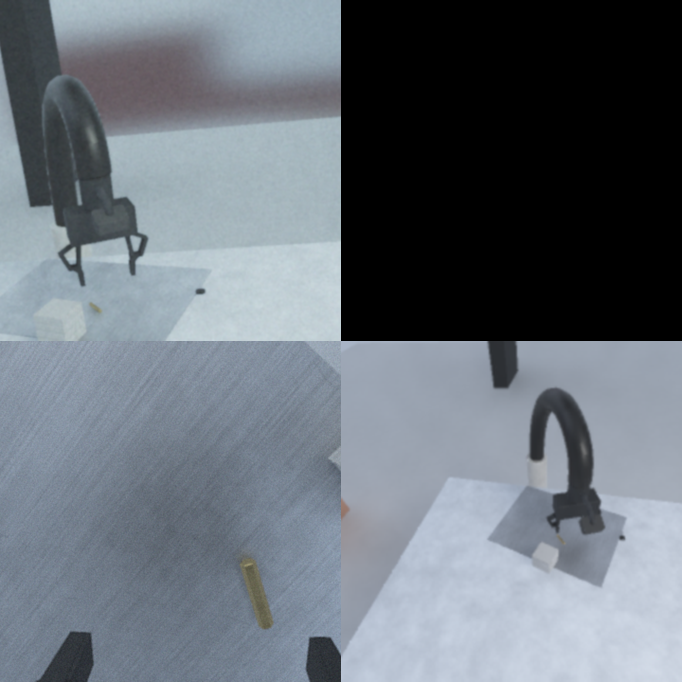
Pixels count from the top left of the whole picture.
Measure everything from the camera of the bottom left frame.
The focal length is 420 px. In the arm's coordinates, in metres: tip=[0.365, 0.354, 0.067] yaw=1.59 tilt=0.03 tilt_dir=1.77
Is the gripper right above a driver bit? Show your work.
Driver bit: pixel (257, 593)
Spot straight below the gripper: (198, 583)
Offset right in the picture ≈ 0.030 m
Offset up in the picture ≈ -0.002 m
Picture right, in the arm's axes = (cos(yaw), sin(yaw)) = (cos(1.59), sin(1.59)) = (-0.019, 1.000)
Picture up, in the arm's axes = (-sin(yaw), cos(yaw)) = (-1.000, -0.019)
Move = offset right × picture right + offset up × picture up = 0.030 × (-0.019, 1.000) + (-0.002) × (-1.000, -0.019) = (0.001, 0.030) m
Goal = tip + move = (0.365, 0.354) + (0.001, 0.030) = (0.366, 0.384) m
Distance to move = √(0.001² + 0.030²) = 0.030 m
Lined up (within 0.02 m)? 0.030 ≥ 0.02, so no
